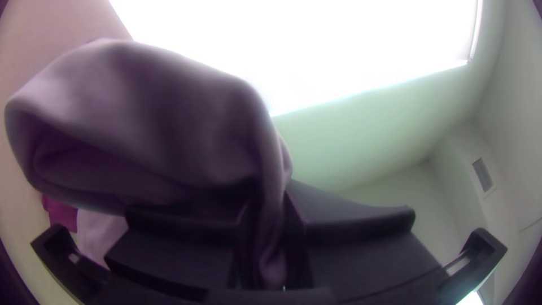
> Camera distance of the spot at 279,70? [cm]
57.8 centimeters.
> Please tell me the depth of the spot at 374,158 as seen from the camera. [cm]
103.0 centimeters.
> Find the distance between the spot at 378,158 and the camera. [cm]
103.7 centimeters.
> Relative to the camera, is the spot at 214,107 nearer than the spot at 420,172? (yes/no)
Yes.
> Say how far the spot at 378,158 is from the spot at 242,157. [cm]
117.3 centimeters.
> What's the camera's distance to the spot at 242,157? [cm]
8.0 centimeters.
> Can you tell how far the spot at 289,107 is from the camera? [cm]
68.9 centimeters.
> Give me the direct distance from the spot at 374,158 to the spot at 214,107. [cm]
115.8 centimeters.
